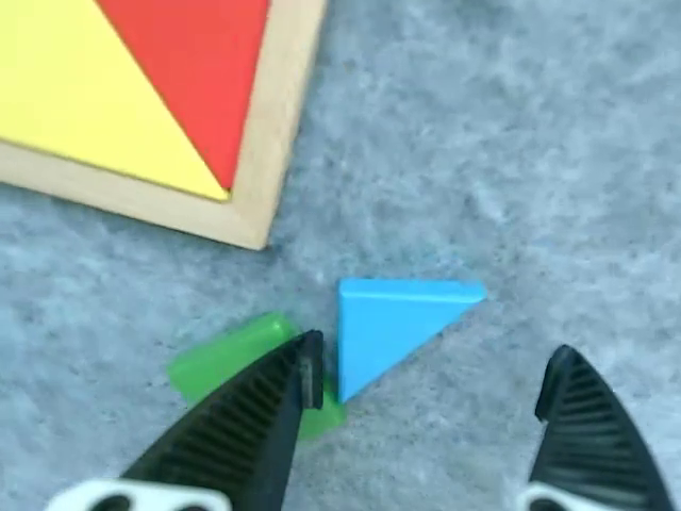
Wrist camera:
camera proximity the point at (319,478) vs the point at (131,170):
the point at (131,170)
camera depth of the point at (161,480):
8 centimeters
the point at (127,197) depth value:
10 centimeters
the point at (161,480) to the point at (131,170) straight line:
6 centimeters
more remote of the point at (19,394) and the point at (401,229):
the point at (19,394)
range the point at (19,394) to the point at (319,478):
9 centimeters
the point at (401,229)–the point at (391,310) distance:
2 centimeters
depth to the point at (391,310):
11 centimeters
